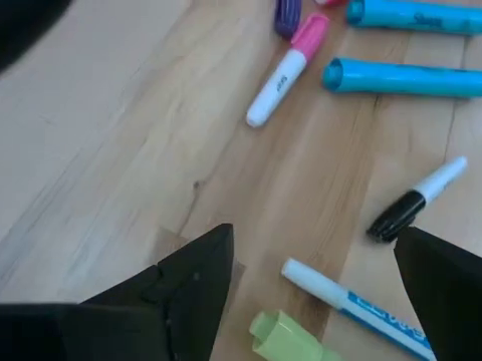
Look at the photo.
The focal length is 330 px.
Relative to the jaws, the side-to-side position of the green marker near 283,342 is 12 mm left.
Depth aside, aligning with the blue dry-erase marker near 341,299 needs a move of 14 mm right and 42 mm down.
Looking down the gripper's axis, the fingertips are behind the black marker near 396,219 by 52 mm.
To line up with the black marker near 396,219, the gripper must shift right.
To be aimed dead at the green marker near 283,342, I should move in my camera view down.
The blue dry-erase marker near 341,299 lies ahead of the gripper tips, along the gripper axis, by 21 mm.
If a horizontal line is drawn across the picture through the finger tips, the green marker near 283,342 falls below it.
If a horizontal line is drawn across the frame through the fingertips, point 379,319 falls below it.
